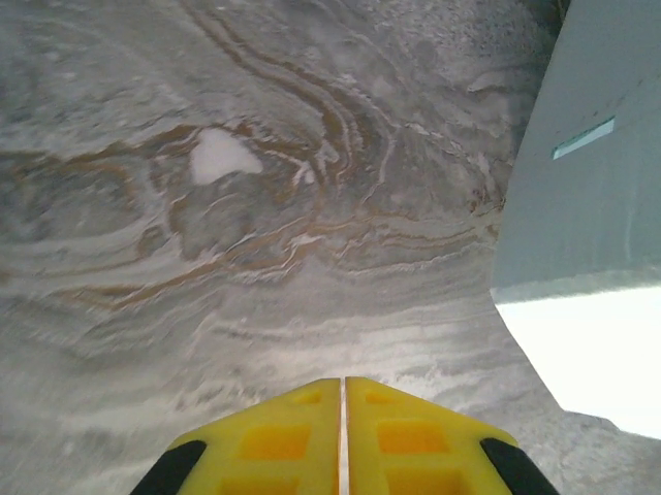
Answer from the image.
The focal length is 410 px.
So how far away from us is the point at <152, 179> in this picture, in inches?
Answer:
Depth: 4.7 in.
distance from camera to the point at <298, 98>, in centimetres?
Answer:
14.2 cm, roughly.
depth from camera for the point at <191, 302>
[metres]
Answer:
0.118 m from the camera.
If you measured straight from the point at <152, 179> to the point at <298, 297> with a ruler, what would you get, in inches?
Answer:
~2.2 in
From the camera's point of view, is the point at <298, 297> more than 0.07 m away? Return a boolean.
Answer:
true
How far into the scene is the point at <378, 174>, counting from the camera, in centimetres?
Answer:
That's 14.8 cm.
